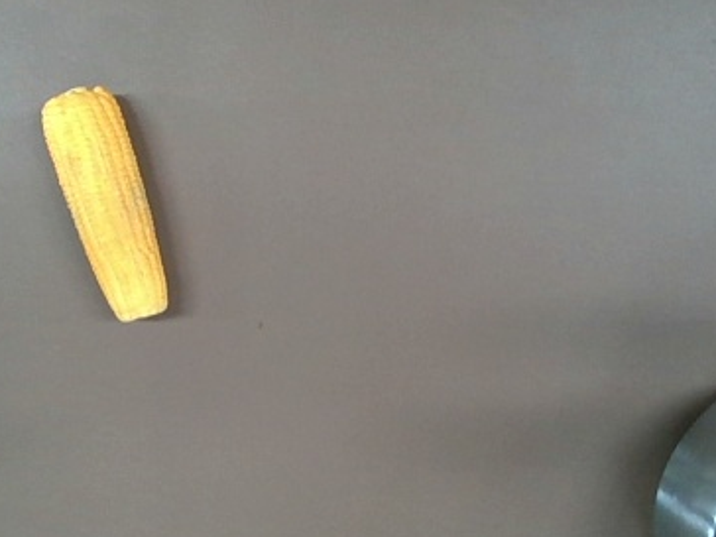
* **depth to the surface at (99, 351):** 53.5 cm.
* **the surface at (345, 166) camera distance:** 52.7 cm.
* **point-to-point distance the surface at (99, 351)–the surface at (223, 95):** 20.2 cm.
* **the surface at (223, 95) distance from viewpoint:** 51.5 cm.
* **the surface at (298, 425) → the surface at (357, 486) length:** 6.5 cm.
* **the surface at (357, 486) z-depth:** 56.2 cm.
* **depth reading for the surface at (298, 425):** 55.2 cm.
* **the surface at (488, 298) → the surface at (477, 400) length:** 7.6 cm.
